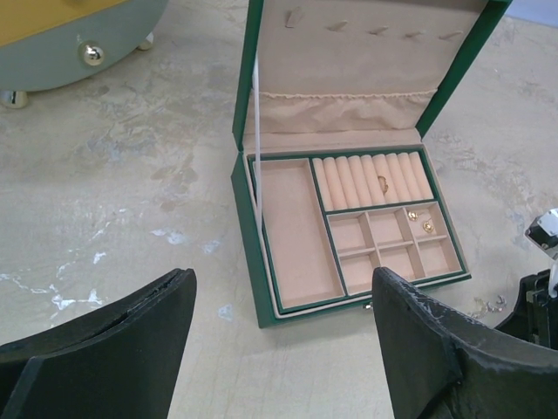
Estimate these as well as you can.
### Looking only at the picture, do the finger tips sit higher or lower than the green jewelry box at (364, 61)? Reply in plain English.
In the picture, the finger tips appear lower than the green jewelry box at (364, 61).

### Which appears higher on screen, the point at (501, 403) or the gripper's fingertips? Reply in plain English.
The gripper's fingertips are higher in the photo.

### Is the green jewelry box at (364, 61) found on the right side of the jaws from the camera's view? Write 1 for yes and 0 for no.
1

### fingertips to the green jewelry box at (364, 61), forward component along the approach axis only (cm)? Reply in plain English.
26.2 cm in the pointing direction.

